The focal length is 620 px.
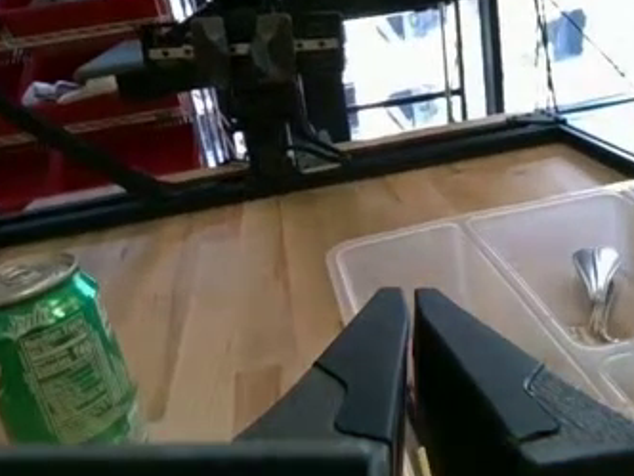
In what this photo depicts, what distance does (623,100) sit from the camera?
3.350 metres

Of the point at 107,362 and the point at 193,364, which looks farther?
the point at 193,364

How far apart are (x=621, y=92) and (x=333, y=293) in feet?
11.523

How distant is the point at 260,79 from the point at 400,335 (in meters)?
0.503

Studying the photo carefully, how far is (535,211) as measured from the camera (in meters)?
0.444

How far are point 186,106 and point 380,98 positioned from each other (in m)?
1.513

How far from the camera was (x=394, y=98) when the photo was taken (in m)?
3.217

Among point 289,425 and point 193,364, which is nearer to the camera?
point 289,425

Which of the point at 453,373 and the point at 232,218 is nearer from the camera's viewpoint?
the point at 453,373

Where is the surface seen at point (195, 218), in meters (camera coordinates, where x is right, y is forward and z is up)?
(-0.136, 0.710, 0.022)

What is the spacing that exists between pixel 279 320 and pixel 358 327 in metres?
0.384

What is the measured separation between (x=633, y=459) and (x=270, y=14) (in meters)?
0.563

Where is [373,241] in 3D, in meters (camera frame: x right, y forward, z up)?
(0.041, 0.441, -0.002)

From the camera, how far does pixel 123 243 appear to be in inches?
26.70

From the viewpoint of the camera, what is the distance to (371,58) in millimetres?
3159

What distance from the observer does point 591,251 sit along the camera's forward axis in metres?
0.450

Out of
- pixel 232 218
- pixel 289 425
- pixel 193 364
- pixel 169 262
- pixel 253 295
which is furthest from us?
pixel 232 218

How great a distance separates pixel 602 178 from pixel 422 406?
59.8 cm

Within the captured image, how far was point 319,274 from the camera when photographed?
52.6cm

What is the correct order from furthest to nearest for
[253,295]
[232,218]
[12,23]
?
[12,23], [232,218], [253,295]

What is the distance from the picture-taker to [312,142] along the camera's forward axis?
2.484 feet

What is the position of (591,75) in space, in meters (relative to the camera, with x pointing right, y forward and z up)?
(1.560, 3.380, 0.922)

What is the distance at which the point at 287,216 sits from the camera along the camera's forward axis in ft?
2.174
